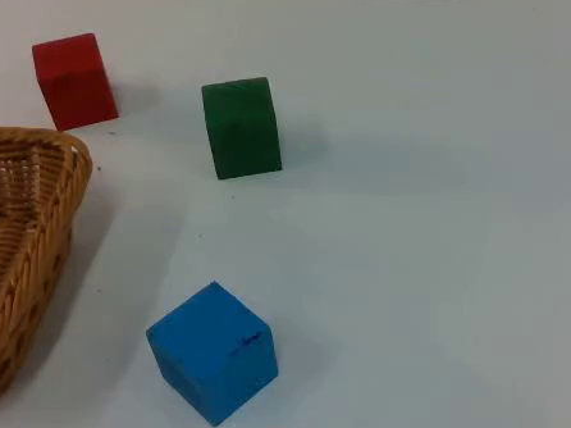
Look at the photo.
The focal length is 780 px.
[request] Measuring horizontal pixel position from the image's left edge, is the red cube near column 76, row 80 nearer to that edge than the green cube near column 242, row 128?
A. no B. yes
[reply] B. yes
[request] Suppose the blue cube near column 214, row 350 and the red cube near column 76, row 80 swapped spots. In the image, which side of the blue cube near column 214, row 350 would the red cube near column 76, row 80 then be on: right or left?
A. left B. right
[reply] B. right
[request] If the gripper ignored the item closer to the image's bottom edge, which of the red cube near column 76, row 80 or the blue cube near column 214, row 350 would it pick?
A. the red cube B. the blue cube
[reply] A. the red cube
